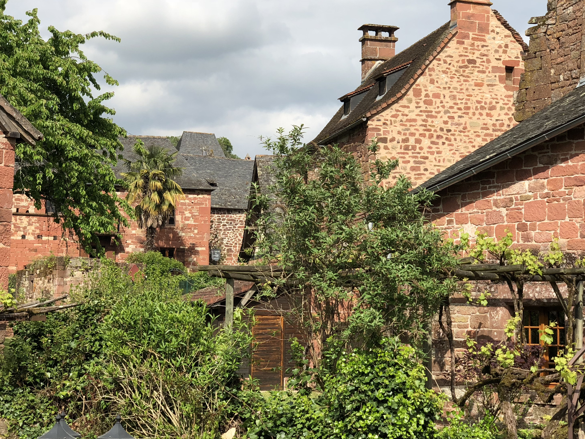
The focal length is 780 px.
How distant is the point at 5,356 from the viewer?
11.5 metres

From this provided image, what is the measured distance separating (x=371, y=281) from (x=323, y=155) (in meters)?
2.30

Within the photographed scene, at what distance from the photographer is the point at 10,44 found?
2061 cm

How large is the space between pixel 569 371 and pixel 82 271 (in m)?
9.44

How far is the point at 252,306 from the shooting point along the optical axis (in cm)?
1418

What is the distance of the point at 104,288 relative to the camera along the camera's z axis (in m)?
12.4

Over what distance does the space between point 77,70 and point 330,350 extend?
13701 mm

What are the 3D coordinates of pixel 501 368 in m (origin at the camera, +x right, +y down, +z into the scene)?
(2.72, 1.93, 10.29)

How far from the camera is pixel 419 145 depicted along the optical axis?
61.6 feet

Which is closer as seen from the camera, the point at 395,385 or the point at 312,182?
the point at 395,385

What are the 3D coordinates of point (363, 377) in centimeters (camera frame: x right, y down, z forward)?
(87, 194, 972)

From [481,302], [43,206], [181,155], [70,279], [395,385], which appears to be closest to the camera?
[395,385]

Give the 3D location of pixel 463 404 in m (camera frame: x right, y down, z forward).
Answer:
(2.35, 2.52, 10.81)

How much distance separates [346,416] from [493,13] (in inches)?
518

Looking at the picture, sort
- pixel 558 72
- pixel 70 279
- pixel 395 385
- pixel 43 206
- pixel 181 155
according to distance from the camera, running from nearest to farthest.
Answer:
1. pixel 395 385
2. pixel 70 279
3. pixel 558 72
4. pixel 43 206
5. pixel 181 155

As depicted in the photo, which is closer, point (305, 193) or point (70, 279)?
point (305, 193)

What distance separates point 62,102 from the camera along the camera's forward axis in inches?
850

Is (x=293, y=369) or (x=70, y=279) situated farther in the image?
(x=70, y=279)

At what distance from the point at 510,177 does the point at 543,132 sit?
110 centimetres

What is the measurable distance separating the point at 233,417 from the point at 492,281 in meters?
4.42

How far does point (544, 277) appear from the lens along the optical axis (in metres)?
11.2

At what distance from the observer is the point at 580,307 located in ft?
36.3

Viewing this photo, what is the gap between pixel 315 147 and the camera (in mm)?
12038
